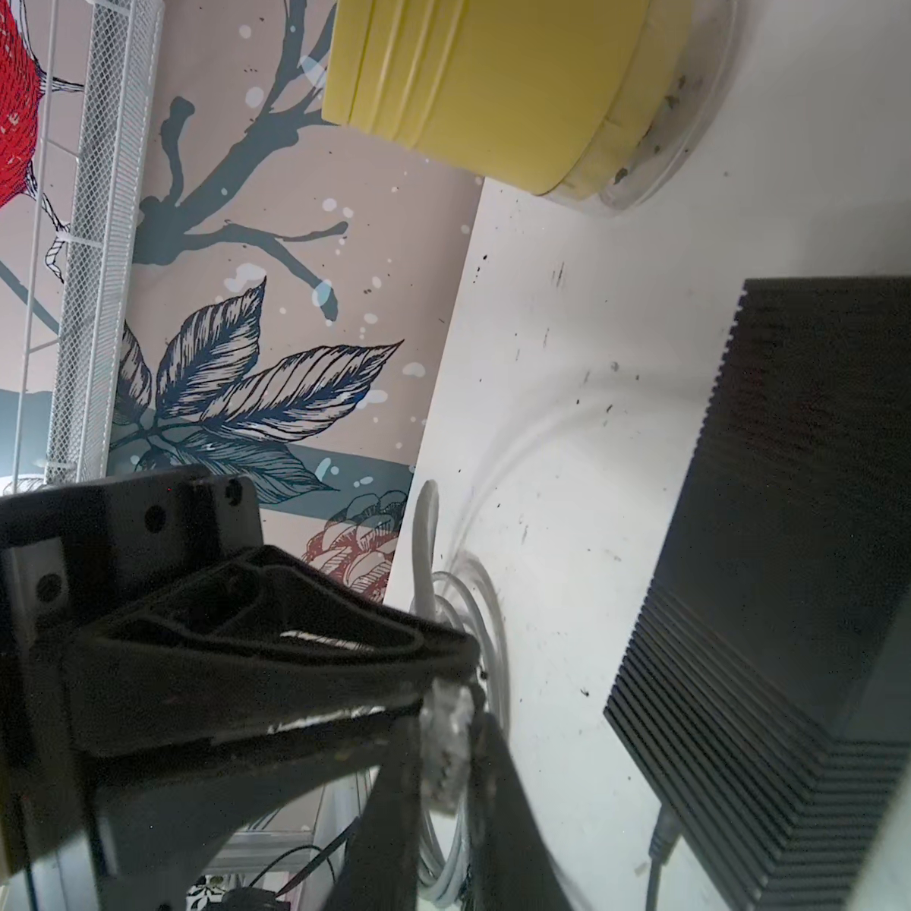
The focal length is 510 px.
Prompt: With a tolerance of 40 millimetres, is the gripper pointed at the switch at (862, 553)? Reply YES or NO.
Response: NO

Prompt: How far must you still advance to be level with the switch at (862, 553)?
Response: The switch at (862, 553) is 2.6 centimetres ahead.

